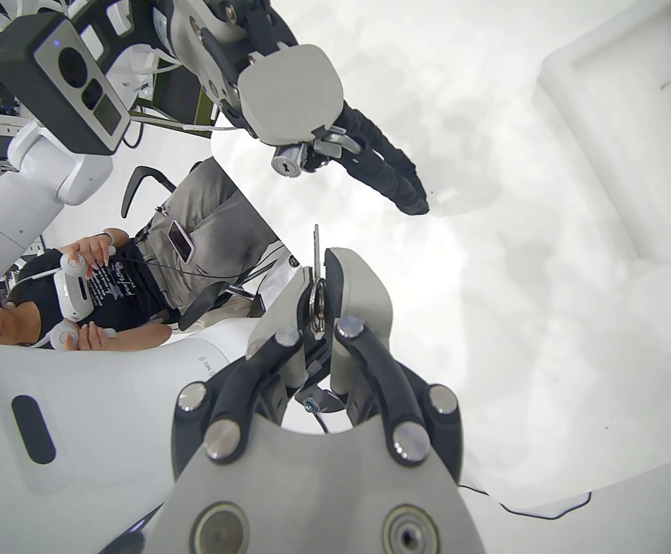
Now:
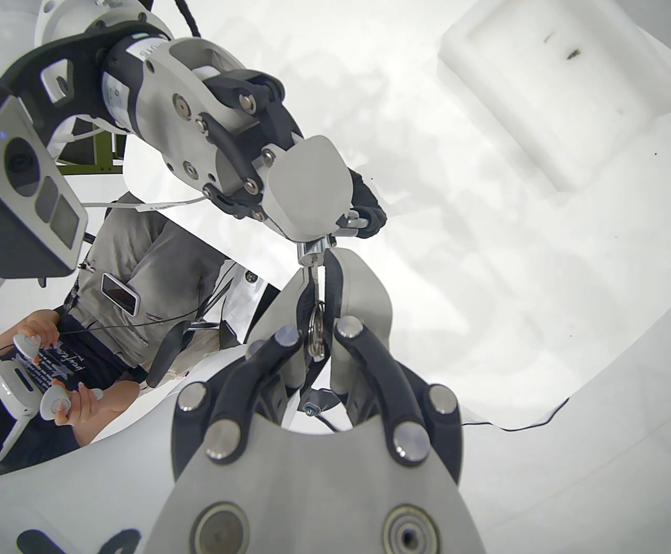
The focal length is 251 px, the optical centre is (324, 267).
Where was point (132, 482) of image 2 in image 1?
[126, 397]
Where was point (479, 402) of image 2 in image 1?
[479, 459]
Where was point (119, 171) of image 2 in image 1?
[209, 136]
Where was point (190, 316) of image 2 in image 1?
[231, 279]
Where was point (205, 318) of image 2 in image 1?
[244, 286]
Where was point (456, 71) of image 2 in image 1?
[552, 98]
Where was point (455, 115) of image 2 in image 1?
[540, 145]
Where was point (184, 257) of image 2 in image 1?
[241, 225]
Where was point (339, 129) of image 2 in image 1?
[412, 136]
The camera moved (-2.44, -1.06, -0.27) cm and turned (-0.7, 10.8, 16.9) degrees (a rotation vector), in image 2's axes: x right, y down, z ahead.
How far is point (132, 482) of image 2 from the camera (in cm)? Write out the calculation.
Match in image 1: (126, 397)
Lens distortion: too large to triangulate
Depth ≈ 24.6 cm
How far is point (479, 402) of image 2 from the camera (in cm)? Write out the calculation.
Match in image 1: (479, 459)
Lens distortion: too large to triangulate
Depth ≈ 44.7 cm
